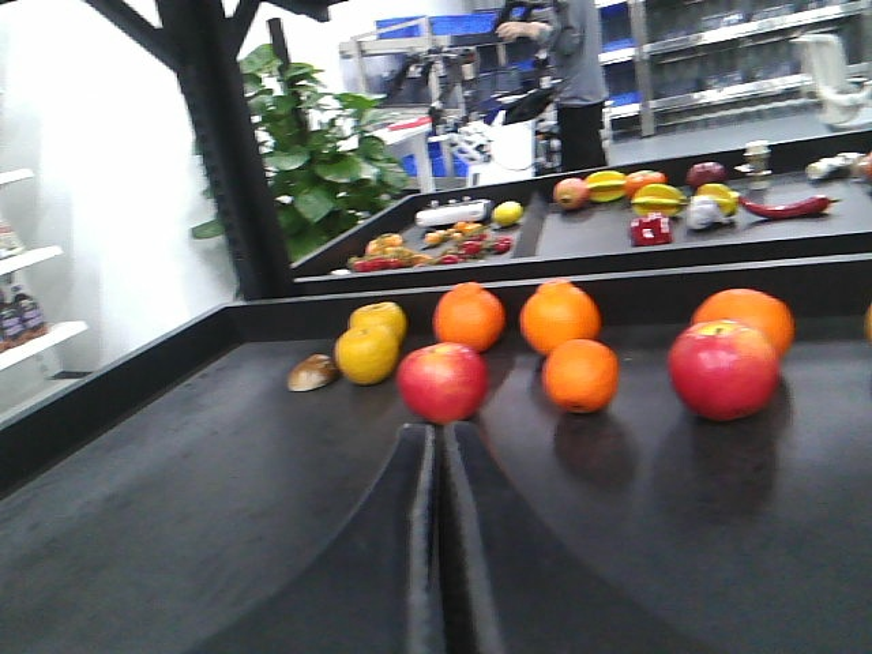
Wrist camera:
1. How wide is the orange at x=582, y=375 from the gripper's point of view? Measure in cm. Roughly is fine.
Around 8 cm.
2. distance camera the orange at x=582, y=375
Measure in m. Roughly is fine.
Around 0.68 m.
